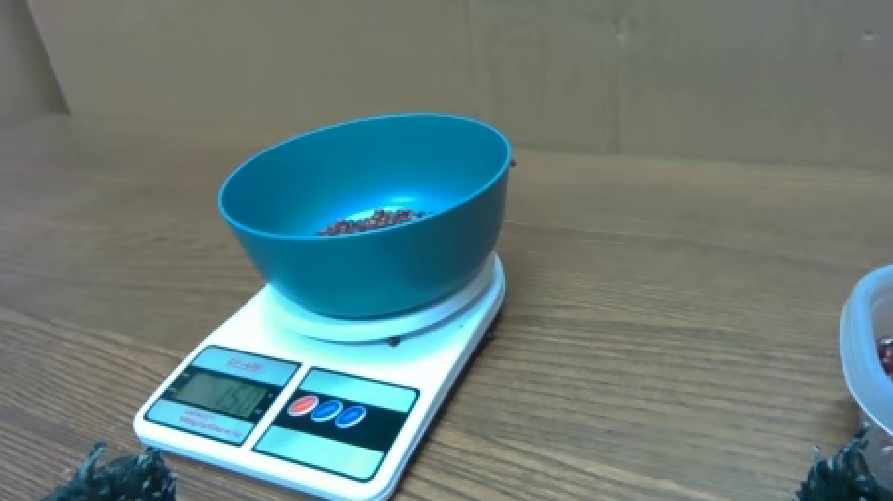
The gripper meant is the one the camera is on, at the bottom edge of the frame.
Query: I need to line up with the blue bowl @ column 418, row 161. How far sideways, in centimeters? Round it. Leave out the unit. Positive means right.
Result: -5
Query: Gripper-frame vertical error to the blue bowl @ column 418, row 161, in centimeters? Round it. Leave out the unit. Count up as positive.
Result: -5
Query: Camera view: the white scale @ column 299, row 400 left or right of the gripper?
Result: left
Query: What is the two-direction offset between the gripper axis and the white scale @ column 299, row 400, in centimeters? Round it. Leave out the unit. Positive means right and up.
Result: [-10, -14]
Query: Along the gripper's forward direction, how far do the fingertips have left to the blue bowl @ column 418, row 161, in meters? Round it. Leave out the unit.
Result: 0.36
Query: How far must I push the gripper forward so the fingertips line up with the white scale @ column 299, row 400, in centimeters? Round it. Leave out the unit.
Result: 20
